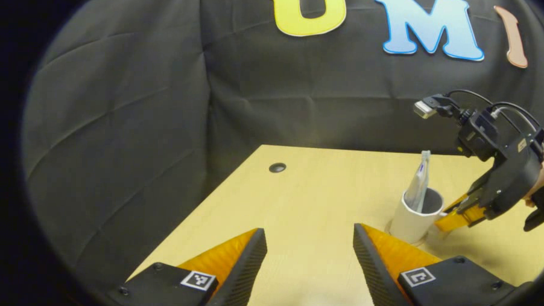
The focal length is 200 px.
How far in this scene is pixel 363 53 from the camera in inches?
22.14

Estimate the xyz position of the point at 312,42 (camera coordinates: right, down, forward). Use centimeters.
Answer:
(13.8, -49.6, 63.6)

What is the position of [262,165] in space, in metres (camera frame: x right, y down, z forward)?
(-0.040, 0.057, 0.761)

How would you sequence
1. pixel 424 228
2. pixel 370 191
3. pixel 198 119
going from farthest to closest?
pixel 198 119 > pixel 370 191 > pixel 424 228

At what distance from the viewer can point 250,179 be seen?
0.682 metres

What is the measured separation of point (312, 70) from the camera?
690 millimetres

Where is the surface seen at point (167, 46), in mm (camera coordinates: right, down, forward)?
(-528, -551, 689)

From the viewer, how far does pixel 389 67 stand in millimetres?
538

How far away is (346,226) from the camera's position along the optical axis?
409 mm

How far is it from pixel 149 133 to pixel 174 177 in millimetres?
276

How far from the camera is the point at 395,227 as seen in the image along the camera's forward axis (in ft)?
1.017

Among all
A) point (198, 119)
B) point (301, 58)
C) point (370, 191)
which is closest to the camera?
point (370, 191)

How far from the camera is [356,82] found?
2.062 ft

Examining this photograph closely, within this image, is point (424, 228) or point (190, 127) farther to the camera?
point (190, 127)

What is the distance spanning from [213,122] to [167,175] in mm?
427

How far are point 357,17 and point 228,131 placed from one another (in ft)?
2.878

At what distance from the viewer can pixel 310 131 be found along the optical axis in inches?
31.79

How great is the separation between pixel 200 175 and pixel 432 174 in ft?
3.572

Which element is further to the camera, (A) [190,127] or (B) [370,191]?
(A) [190,127]

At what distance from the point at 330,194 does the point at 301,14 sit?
2.548 ft

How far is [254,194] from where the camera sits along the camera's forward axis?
599 millimetres

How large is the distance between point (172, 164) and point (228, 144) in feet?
1.128

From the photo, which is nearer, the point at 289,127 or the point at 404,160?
the point at 404,160
